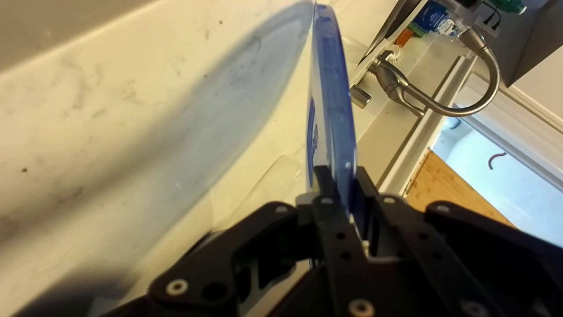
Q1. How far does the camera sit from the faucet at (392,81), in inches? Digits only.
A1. 36.4

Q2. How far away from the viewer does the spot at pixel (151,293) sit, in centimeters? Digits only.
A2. 8.0

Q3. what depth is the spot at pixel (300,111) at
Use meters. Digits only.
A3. 0.460

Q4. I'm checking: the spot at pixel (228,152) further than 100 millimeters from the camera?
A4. yes

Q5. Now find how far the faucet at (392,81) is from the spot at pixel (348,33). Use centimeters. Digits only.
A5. 56.8

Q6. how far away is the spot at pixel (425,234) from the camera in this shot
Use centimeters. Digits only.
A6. 9.9

